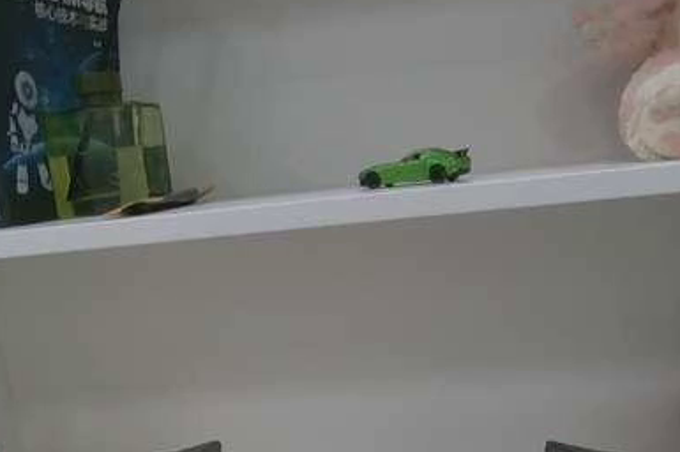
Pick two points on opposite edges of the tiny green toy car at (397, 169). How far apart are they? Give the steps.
True span ≈ 8.1 cm
Edge pixels: (358, 173), (471, 162)
Apparent span = √((471 - 358)² + (173 - 162)²) = 114 px
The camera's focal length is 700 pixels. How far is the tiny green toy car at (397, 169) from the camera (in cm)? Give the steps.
Depth = focal length · true span / apparent span = 700 · 8.1 / 114 = 49.7 cm
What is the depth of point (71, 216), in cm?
59.5
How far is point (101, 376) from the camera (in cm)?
76.0
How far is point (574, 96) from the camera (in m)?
0.648
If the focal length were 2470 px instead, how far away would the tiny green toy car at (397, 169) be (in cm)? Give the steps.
Depth = focal length · true span / apparent span = 2470 · 8.1 / 114 = 175.5 cm
